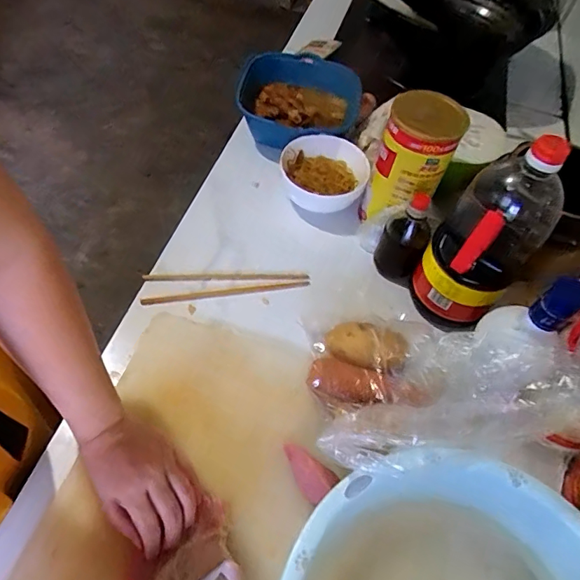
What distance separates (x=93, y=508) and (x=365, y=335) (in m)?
0.356

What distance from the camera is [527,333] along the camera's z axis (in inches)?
19.18

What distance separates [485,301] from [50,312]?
1.619ft

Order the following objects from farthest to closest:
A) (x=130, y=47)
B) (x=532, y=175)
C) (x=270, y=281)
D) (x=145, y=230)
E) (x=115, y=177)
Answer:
(x=130, y=47) > (x=115, y=177) > (x=145, y=230) > (x=270, y=281) > (x=532, y=175)

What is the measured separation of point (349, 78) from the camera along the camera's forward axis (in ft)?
2.825

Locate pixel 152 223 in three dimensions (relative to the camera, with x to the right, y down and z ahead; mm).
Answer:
(-449, -218, 1506)

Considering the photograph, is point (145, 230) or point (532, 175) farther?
point (145, 230)

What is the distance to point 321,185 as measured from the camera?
0.754m

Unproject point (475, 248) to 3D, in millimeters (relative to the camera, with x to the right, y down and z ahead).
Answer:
(222, -50, 569)

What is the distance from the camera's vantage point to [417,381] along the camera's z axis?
1.718ft

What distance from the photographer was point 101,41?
7.037 feet

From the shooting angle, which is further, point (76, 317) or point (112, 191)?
point (112, 191)

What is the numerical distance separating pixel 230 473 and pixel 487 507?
266 mm

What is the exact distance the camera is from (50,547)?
1.576 feet

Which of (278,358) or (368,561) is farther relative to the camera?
(278,358)

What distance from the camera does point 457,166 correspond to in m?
0.728

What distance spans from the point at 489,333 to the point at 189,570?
388mm

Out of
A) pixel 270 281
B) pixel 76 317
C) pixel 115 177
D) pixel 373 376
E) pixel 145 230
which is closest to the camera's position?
pixel 76 317

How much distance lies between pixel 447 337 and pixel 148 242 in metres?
1.180

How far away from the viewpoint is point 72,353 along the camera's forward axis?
42.7 centimetres

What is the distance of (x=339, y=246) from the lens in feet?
2.503

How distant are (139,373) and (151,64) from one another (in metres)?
1.950

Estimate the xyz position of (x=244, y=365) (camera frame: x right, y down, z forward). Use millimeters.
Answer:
(-58, 96, 602)
